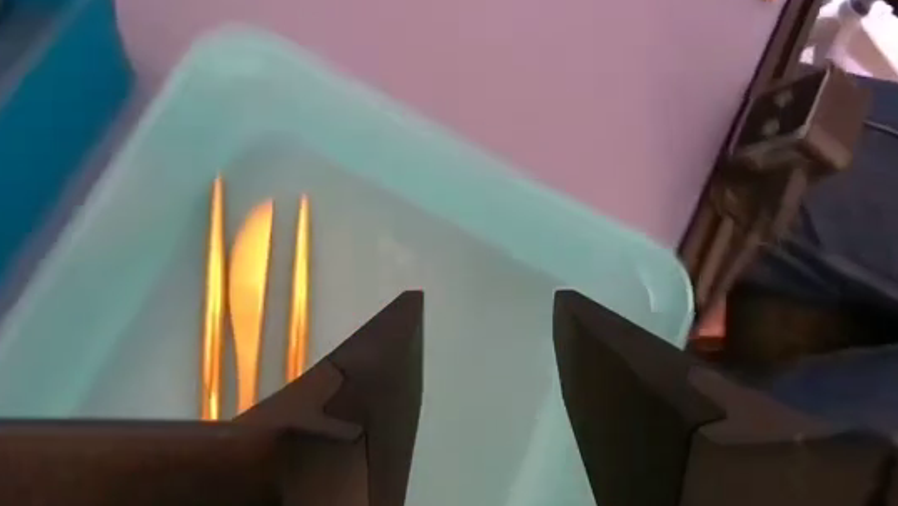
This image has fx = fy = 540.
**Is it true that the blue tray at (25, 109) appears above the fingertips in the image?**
yes

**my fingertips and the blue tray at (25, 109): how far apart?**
6.2 inches

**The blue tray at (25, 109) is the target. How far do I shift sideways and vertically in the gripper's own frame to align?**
5.4 inches to the left, 1.2 inches up

